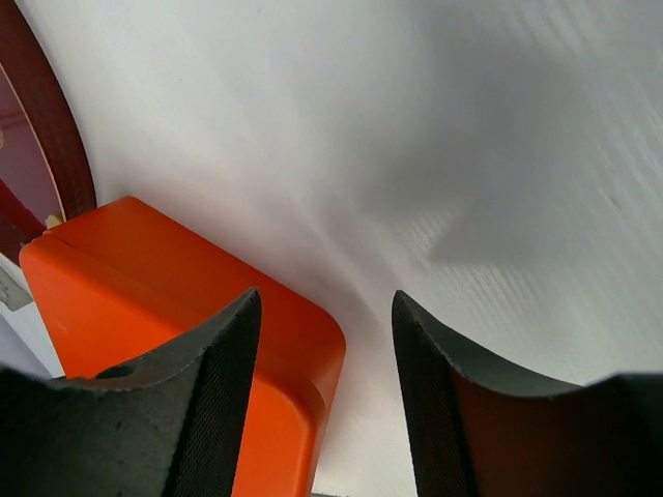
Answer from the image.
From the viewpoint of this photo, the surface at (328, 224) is 18 cm away.
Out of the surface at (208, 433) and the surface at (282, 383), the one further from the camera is the surface at (282, 383).
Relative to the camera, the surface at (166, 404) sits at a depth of 6 cm.
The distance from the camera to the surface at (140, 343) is 19 cm.
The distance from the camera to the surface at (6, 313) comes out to 69 cm.
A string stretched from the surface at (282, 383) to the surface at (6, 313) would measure 75 cm.
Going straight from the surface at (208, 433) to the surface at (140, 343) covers 13 cm.
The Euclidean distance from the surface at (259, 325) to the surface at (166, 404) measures 7 cm.
